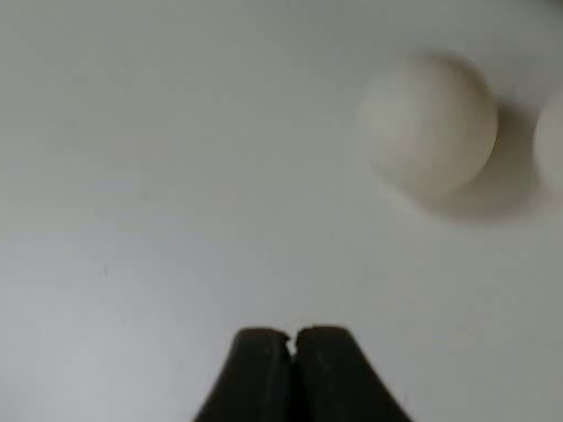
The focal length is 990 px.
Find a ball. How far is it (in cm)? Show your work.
Position in the image: (430, 104)
Opposite edges: (368, 160), (489, 91)
Size in the image = √((489 − 368)² + (160 − 91)²) = 139 px
Actual size ≈ 3.7 cm
Distance from the camera = focal length × actual size ÷ size in the image = 990 × 3.7 ÷ 139 = 26.4 cm
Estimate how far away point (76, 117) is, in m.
0.333
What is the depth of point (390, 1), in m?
0.320
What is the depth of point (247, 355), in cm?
10.7
